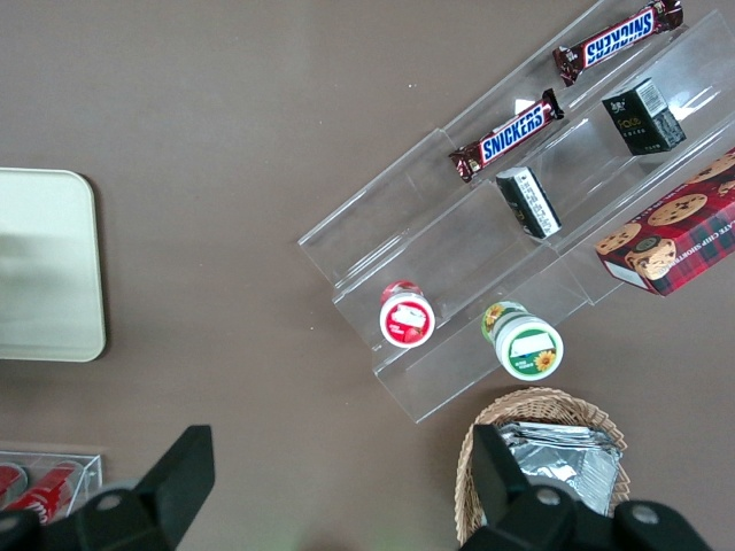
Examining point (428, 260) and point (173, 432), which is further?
point (173, 432)

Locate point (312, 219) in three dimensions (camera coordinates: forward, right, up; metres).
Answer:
(0.582, -0.079, 0.067)

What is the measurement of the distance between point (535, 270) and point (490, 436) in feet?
1.34

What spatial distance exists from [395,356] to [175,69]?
1.404 feet

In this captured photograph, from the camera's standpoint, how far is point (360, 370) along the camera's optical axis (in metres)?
0.62

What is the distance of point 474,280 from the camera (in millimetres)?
598

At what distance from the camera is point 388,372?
0.56 meters

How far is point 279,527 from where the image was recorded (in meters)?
0.66

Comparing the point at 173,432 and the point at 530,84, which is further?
the point at 173,432

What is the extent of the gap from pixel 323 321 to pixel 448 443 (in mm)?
248

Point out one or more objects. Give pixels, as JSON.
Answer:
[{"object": "tray", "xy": [64, 333]}]

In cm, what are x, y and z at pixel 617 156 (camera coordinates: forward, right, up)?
(56.9, 30.1, 14.4)

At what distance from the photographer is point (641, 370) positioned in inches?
24.48

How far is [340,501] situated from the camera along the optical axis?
25.87 inches

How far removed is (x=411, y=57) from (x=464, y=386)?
0.39 metres

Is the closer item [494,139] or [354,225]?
[494,139]

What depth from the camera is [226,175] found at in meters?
0.57

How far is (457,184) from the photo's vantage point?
57.5cm
